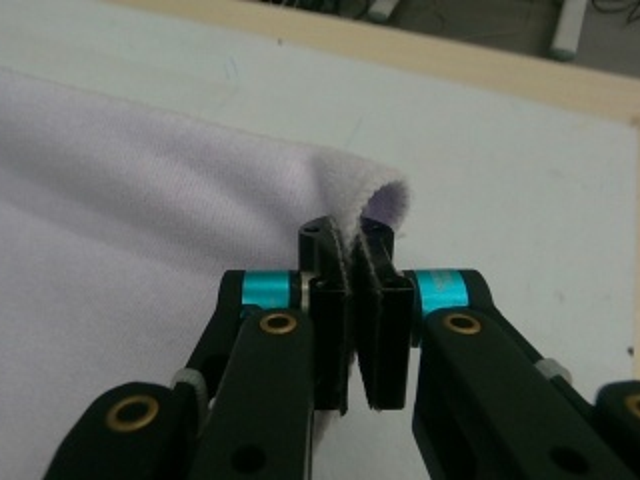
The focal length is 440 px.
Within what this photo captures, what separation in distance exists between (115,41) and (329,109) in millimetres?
149

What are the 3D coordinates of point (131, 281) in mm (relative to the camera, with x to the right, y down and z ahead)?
(-72, 16, 163)

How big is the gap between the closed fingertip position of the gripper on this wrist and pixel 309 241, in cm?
1.9

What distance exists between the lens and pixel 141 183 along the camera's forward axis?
15.2 centimetres

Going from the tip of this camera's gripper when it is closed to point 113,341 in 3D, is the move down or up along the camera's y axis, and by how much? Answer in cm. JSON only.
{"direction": "down", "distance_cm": 2.9}

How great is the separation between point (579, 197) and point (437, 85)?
93mm

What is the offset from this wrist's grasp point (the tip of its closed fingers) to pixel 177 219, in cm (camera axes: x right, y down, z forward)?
(-5.4, -1.4, 4.1)

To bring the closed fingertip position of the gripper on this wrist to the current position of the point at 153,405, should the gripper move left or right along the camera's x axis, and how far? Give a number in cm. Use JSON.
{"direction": "left", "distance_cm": 2.5}

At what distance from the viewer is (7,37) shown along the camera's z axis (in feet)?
0.876

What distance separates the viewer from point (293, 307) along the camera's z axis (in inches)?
3.21

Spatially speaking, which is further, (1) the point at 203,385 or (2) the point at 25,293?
(2) the point at 25,293

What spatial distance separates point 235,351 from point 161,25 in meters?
0.276

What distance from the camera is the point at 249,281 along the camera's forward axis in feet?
0.275

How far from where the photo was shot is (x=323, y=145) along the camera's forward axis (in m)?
0.208

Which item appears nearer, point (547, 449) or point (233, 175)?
point (547, 449)

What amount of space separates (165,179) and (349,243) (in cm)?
7.9

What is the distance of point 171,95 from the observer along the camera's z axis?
0.231 metres

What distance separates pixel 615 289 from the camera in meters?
0.165

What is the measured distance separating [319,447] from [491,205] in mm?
120

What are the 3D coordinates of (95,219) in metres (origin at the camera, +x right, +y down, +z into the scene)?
(-0.091, -0.009, 0.172)

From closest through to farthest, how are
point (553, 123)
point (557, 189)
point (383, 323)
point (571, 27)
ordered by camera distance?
point (383, 323), point (557, 189), point (553, 123), point (571, 27)

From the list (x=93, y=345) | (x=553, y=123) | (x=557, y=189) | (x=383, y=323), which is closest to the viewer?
(x=383, y=323)

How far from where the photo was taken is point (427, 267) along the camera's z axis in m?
0.169

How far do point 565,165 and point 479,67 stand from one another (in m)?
0.106

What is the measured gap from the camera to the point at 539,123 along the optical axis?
220 mm

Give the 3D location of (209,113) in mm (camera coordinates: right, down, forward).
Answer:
(-57, -66, 222)

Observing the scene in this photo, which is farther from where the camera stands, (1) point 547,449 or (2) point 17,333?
(2) point 17,333
